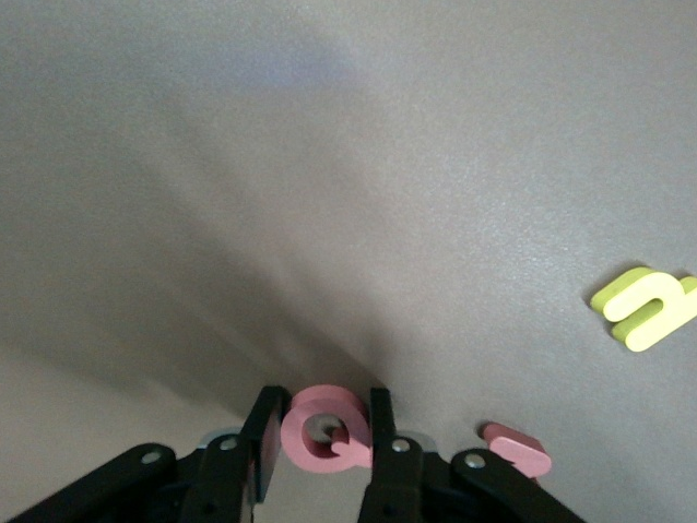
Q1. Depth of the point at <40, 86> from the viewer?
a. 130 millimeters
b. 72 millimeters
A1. a. 130 millimeters

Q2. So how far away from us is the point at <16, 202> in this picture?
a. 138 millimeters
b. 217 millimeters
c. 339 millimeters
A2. a. 138 millimeters

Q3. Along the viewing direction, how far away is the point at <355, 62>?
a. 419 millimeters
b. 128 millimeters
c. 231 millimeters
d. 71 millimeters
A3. b. 128 millimeters

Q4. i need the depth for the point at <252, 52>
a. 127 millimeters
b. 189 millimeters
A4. a. 127 millimeters

